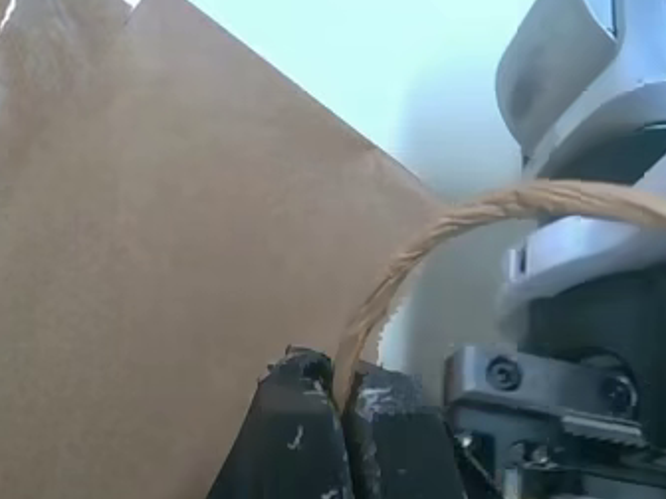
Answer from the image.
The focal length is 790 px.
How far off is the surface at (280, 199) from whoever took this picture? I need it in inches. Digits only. 5.9
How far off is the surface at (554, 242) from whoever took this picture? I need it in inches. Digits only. 6.5
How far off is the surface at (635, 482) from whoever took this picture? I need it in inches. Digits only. 5.9
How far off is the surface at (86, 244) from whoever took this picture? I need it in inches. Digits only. 4.9
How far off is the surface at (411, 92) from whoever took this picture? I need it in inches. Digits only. 12.7
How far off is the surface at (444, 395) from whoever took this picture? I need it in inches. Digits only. 5.4
